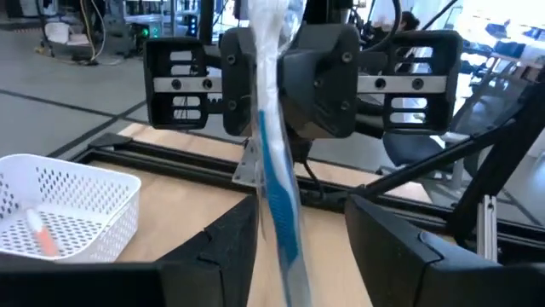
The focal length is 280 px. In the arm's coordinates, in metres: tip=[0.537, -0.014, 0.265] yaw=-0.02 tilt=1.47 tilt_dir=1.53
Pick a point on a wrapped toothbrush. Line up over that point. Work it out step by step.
Wrapped toothbrush: pixel (274, 162)
Where the gripper would land: below the image
Error right in the image ≈ -0.014 m
Error up in the image ≈ -0.006 m, after correcting for the viewing angle (in raw pixels, the point is above the landing spot)
Image right, in the arm's axes = (cos(yaw), sin(yaw)) = (cos(-0.02), sin(-0.02)) = (1.000, -0.020)
Image up, in the arm's axes = (-sin(yaw), cos(yaw)) = (0.020, 1.000)
Move = error right × image right + error up × image up = -0.014 × (1.000, -0.020) + (-0.006) × (0.020, 1.000) = (-0.014, -0.006) m
Target = tip + move = (0.537, -0.014) + (-0.014, -0.006) = (0.523, -0.020) m
Distance to move = √((-0.014)² + (-0.006)²) = 0.015 m
Lined up to begin with (within 0.02 m)? 0.015 < 0.02, so yes
